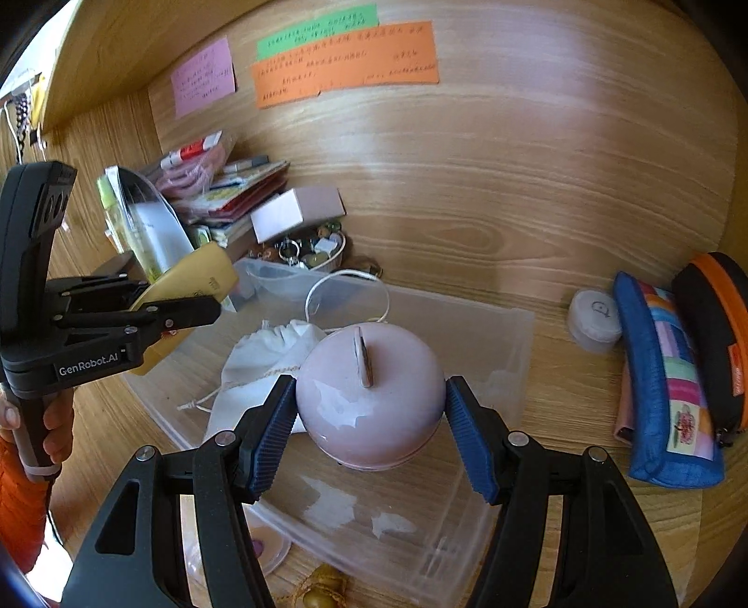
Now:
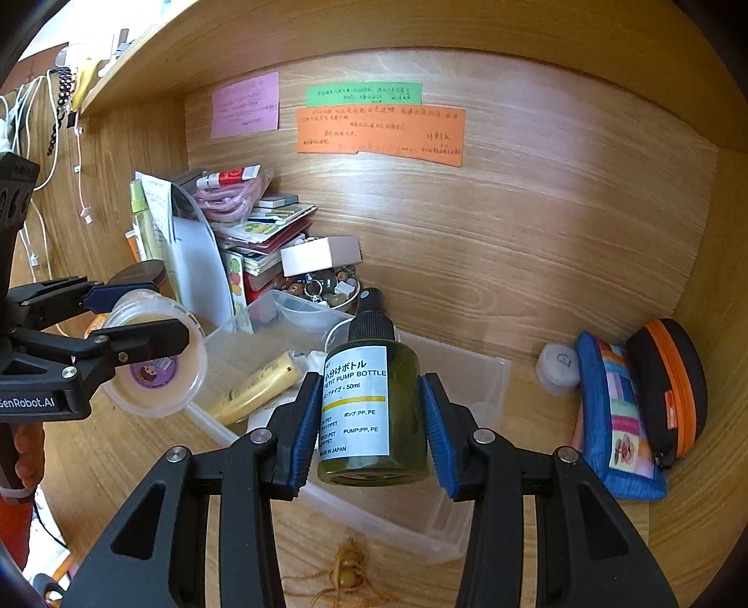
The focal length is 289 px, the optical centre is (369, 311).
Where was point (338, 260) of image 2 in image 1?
[310, 215]
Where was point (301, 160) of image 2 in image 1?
[264, 116]
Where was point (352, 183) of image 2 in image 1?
[320, 127]
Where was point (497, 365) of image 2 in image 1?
[517, 320]
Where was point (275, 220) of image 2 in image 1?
[238, 183]
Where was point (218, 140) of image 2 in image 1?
[183, 119]
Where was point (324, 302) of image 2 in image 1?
[301, 264]
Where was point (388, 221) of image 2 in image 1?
[366, 162]
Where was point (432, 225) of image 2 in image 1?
[417, 157]
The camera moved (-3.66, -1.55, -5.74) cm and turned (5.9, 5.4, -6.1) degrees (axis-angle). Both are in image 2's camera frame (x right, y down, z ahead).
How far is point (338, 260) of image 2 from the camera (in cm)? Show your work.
Match in image 1: (310, 215)
Lens distortion: small
With the camera's turn undone = (310, 215) rotated by (-5.9, -5.4, 6.1) degrees = (292, 238)
Disparity in x = 292 − 338 = -46 px
Pixels from centre = 292 − 369 = -77 px
Depth = (focal length × move right − pixels from centre × move ahead) / disparity = (289 × (-3.66) − (-77) × (-5.74)) / (-46) = (-1057.74 − 441.98) / (-46) = -1499.72 / (-46) = 32.6 cm
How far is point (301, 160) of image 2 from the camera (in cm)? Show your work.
Match in image 1: (264, 116)
Lens distortion: too large to triangulate
Depth by eye ≈ 33.6 cm
